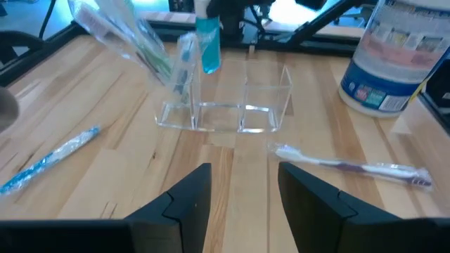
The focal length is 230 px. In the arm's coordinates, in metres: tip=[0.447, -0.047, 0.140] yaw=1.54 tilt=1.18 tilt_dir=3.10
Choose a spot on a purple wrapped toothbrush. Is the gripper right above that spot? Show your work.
Purple wrapped toothbrush: pixel (350, 166)
Where the gripper would land: below the picture
Gap right in the picture ≈ 0.149 m
Gap up in the picture ≈ 0.111 m
Picture right, in the arm's axes = (cos(yaw), sin(yaw)) = (cos(1.54), sin(1.54)) = (0.031, 1.000)
Picture up, in the arm's axes = (-sin(yaw), cos(yaw)) = (-1.000, 0.031)
Move = gap right · picture right + gap up · picture up = 0.149 · (0.031, 1.000) + 0.111 · (-1.000, 0.031) = (-0.106, 0.152) m
Target = tip + move = (0.447, -0.047) + (-0.106, 0.152) = (0.341, 0.105) m
Length of the move = √((-0.106)² + 0.152²) = 0.185 m
Lined up (within 0.02 m)? 0.185 ≥ 0.02, so no
